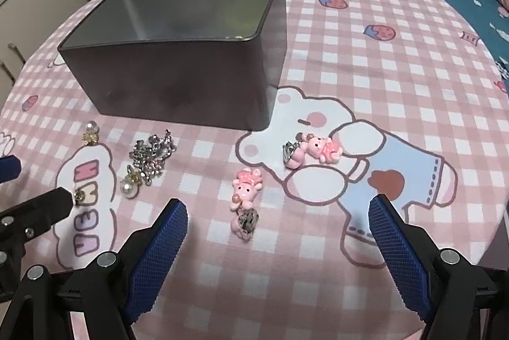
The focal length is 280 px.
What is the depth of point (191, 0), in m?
0.203
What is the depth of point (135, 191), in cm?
15.0
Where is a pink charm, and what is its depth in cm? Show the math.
Position in the image: (248, 181)
Opposite edges: (245, 210), (248, 168)
Size in pixels = sqrt((248 - 245)**2 + (210 - 168)**2) = 42 px
Actual size ~ 2.4 cm
Depth = focal length * actual size / size in pixels = 280 * 2.4 / 42 = 16.0 cm
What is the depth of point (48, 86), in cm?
22.5
